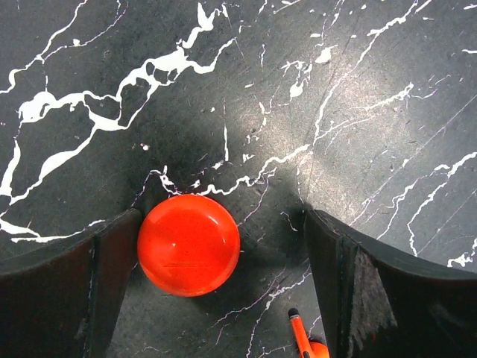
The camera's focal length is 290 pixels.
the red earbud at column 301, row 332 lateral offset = right by 40 mm
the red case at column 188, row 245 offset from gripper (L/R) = left by 15 mm
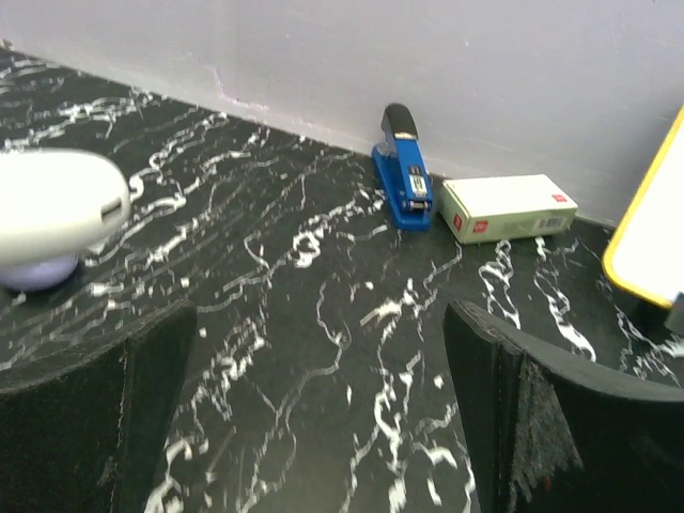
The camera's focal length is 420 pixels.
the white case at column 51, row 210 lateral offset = left by 62 mm
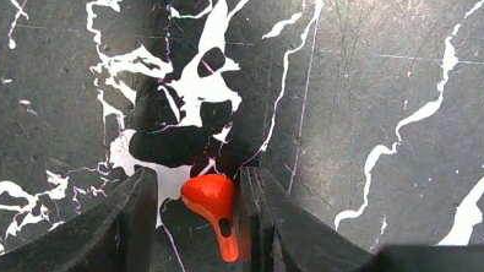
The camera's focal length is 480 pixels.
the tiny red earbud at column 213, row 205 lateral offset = right by 5 mm
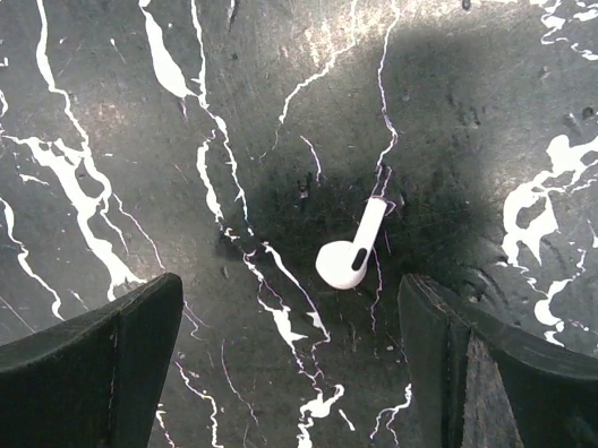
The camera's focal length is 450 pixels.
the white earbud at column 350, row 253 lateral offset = right by 20 mm
